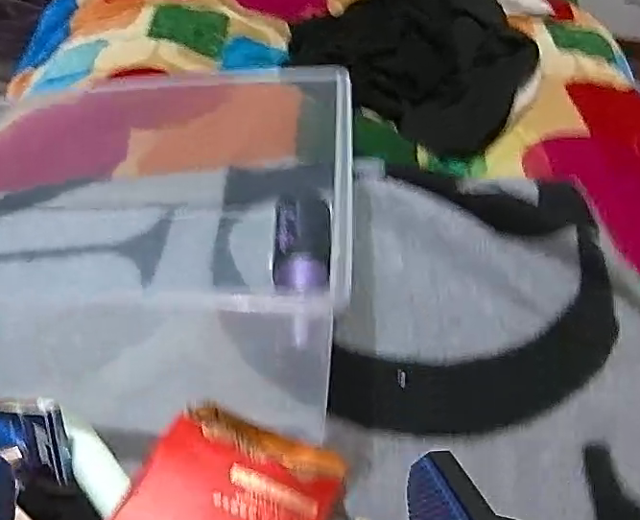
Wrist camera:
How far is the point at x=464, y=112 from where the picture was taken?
Around 61.9 centimeters.
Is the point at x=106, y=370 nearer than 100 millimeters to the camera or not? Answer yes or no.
No.
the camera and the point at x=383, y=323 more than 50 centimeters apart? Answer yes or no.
No.
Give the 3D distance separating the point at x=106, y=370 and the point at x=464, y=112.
Around 53.0 centimeters.
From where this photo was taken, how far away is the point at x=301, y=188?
Around 31.5 centimeters.
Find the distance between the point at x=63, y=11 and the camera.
Around 75.9 centimeters.
